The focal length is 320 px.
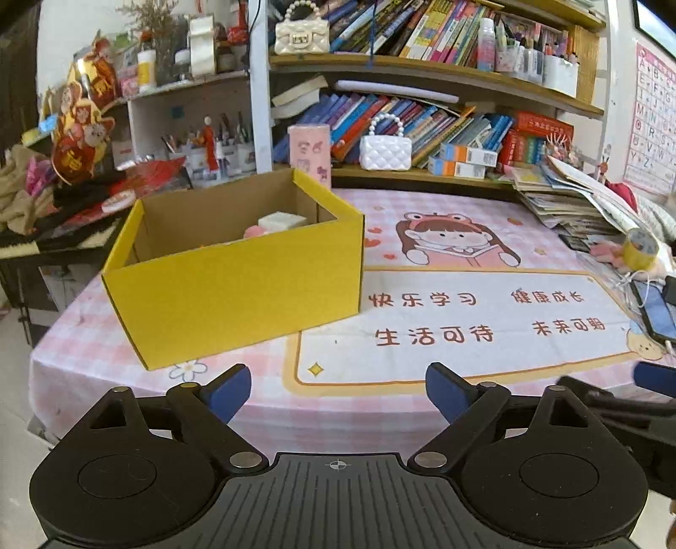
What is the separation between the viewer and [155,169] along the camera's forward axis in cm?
68.3

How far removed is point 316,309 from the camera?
319 mm

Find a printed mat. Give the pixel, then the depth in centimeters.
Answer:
[465, 321], 34.3 centimeters

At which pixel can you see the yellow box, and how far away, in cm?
(236, 291), 26.7 cm

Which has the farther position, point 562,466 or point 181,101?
point 181,101

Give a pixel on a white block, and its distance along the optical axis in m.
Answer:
(282,221), 0.383 m

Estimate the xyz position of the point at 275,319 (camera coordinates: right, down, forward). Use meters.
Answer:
(-0.063, 0.027, 0.303)

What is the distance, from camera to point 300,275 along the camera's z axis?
0.29 metres

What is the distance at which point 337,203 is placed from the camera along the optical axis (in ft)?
1.05

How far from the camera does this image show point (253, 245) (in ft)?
0.82

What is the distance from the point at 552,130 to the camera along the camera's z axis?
2.228ft

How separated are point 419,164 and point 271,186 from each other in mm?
489

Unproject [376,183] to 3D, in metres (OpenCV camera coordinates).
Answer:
(0.090, -0.265, 0.744)

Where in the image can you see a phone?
(652, 308)

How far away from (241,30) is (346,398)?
0.87 metres

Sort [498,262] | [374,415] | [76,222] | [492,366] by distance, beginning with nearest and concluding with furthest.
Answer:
[374,415], [492,366], [498,262], [76,222]

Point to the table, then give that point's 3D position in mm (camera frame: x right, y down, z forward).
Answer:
[84,350], at (-307, 71, 283)

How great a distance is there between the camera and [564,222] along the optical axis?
56.7cm

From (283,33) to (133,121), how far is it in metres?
0.50

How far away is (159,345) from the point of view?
261 millimetres

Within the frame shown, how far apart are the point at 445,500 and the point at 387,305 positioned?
322mm
